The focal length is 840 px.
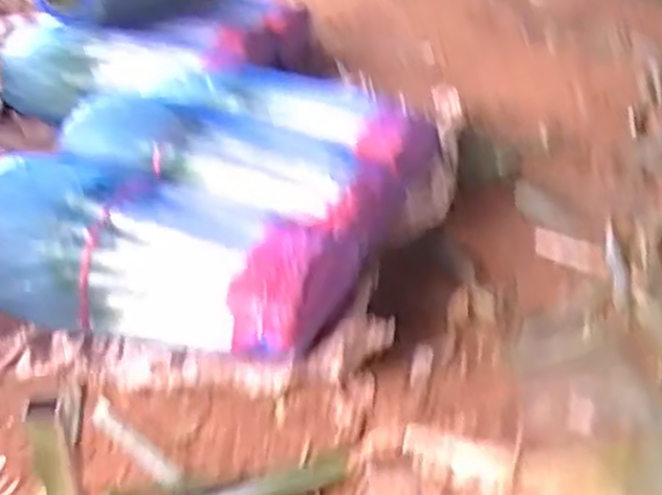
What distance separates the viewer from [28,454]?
3.997 ft

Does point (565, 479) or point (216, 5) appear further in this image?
point (216, 5)

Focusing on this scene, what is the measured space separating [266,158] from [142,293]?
393 mm

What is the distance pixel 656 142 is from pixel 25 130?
1.700 metres

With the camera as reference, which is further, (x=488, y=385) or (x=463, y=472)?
(x=488, y=385)

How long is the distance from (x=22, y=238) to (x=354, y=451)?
66.9cm

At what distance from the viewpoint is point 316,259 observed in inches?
53.85

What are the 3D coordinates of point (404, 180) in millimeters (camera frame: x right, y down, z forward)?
(156, -142, 1774)

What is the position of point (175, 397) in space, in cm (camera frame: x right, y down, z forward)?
(-24.6, 23.7, 132.0)

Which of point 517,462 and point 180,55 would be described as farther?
point 180,55

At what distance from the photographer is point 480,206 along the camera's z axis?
5.836ft

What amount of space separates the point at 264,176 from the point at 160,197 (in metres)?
0.202

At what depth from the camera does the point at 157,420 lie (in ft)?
4.262

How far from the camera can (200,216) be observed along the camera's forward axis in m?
1.542

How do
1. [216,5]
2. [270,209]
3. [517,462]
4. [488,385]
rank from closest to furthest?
1. [517,462]
2. [488,385]
3. [270,209]
4. [216,5]

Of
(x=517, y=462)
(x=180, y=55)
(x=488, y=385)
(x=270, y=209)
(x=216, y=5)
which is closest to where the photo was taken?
(x=517, y=462)

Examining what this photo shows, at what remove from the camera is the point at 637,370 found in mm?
1314

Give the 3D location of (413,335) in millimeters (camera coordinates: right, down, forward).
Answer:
(139, 148, 1414)

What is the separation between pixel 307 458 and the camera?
1.169m

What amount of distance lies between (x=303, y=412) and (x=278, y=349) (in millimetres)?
104

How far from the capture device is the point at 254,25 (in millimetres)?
2492

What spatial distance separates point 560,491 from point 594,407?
237mm

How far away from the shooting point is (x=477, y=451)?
107.5cm
